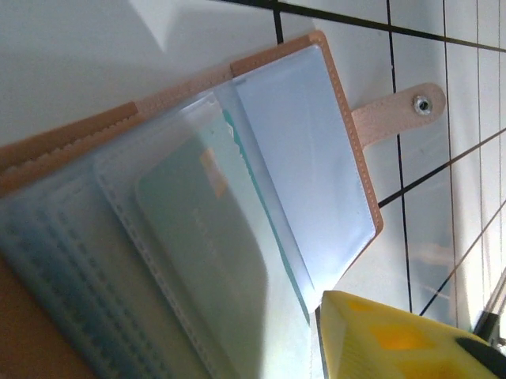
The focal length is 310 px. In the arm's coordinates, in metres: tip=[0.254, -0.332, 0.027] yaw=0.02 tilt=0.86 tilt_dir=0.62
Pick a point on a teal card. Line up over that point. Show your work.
Teal card: pixel (205, 237)
Spot straight below the gripper: (235, 296)
Error right in the image ≈ -0.011 m
Error up in the image ≈ 0.020 m
Image right, in the arm's axes = (cos(yaw), sin(yaw)) = (cos(0.02), sin(0.02)) = (1.000, 0.020)
Image up, in the arm's axes = (-sin(yaw), cos(yaw)) = (-0.020, 1.000)
Move = error right · image right + error up · image up = -0.011 · (1.000, 0.020) + 0.020 · (-0.020, 1.000) = (-0.011, 0.020) m
New position = tip + move = (0.254, -0.332) + (-0.011, 0.020) = (0.243, -0.312) m
Distance to move = √((-0.011)² + 0.020²) = 0.023 m
Already lined up (within 0.02 m)? 0.023 ≥ 0.02, so no
